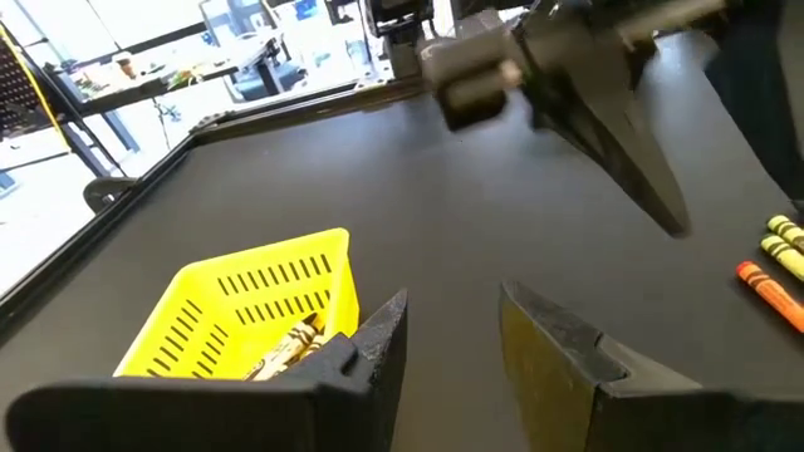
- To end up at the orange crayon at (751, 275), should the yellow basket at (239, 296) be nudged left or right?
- Right
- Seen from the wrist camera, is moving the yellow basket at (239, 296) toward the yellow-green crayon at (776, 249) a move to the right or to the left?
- Right
